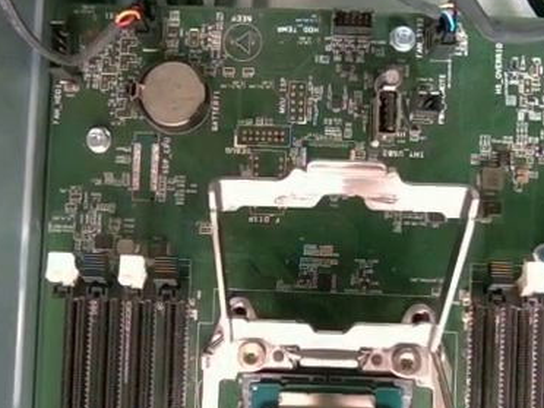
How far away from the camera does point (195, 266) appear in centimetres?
18.0

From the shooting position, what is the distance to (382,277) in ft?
0.584

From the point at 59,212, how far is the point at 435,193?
0.116 metres

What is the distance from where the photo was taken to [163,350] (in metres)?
0.176

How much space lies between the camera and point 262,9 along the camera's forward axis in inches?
7.38

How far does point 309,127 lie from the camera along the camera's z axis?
0.601 feet

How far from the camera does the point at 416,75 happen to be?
18.3 cm

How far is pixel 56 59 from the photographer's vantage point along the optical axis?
0.170 m

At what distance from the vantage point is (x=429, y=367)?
0.558ft

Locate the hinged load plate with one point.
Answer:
(340, 192)

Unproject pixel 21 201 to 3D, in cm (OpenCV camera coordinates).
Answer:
(-7.5, -0.1, 17.5)

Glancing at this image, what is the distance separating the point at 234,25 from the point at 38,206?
0.084 metres

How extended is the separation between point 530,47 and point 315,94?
7.0cm

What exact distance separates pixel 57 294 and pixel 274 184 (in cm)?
8.0

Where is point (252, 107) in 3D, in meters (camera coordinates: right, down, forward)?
(-0.006, -0.030, 0.185)
